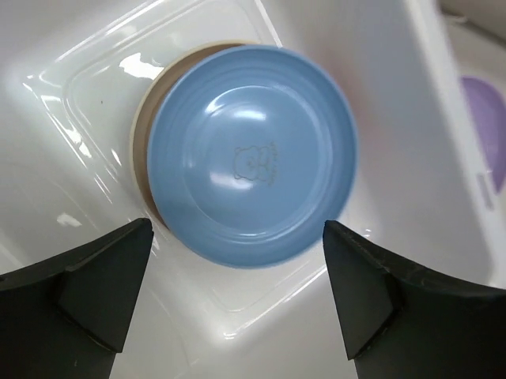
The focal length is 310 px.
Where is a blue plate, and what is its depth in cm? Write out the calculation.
Location: (251, 148)
Edges: (252, 45), (252, 266)
Size in the image = 266 - 45 = 221 px
Real size ≈ 19.1 cm
Depth = focal length * real size / size in the image = 310 * 19.1 / 221 = 26.8 cm
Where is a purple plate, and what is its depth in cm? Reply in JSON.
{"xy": [485, 100], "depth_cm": 41.8}
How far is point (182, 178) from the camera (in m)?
0.27
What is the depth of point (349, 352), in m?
0.11
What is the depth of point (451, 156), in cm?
25.9
